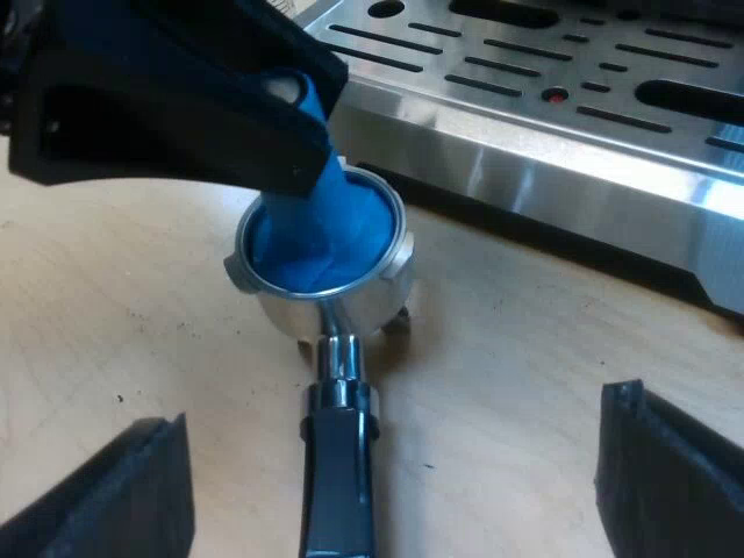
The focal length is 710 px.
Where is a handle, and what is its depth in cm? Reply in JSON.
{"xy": [340, 435], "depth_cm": 22.1}
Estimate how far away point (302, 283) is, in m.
0.22
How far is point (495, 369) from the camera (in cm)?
26.9
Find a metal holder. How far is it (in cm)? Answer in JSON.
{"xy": [331, 319], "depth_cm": 23.1}
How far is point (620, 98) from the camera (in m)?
0.28
